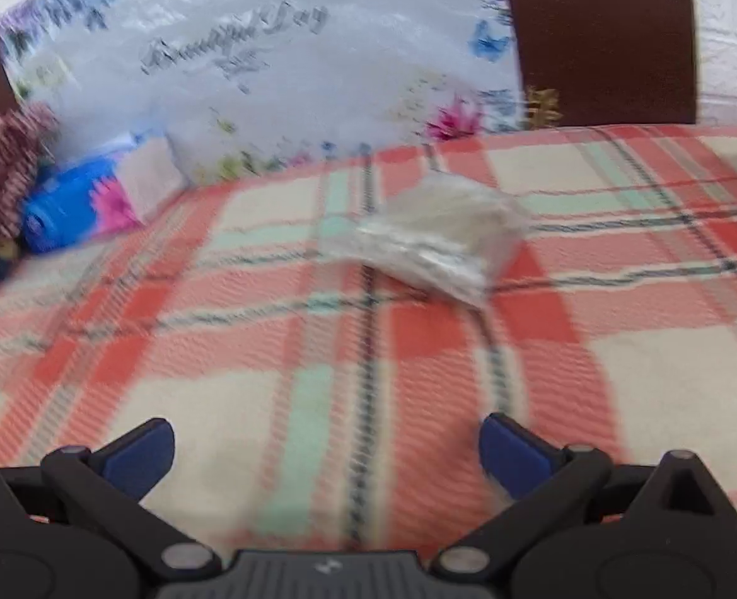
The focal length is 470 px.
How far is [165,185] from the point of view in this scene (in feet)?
1.258

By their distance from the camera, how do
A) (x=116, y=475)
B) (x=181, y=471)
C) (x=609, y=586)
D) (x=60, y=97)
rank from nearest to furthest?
(x=609, y=586) < (x=116, y=475) < (x=181, y=471) < (x=60, y=97)

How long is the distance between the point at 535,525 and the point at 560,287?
0.156m

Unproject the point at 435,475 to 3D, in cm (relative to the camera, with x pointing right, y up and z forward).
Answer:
(2.2, -5.5, 13.8)

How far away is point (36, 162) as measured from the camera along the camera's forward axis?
0.343 m

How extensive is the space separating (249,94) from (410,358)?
0.995 ft

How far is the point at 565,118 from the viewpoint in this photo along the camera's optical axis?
1.270ft

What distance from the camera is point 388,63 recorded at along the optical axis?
0.363m

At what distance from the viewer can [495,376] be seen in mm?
168

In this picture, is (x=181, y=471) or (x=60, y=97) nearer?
(x=181, y=471)

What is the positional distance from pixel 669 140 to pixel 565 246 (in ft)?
0.669

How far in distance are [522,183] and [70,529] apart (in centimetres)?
30.0

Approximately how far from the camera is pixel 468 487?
133mm

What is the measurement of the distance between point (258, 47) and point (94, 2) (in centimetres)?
16.8

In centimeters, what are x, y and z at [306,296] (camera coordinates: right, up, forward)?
(-3.0, 0.1, 22.6)

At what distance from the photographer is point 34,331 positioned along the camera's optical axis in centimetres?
24.3

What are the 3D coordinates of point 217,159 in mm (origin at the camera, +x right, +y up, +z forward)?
(-139, 132, 408)

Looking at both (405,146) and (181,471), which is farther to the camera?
(405,146)

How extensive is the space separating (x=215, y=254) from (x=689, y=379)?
26.0 cm

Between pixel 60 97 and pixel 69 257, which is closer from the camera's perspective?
pixel 69 257

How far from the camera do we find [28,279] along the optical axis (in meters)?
0.309

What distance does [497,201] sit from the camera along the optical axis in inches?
8.64

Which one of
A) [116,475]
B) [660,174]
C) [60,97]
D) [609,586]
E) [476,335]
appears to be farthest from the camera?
[60,97]
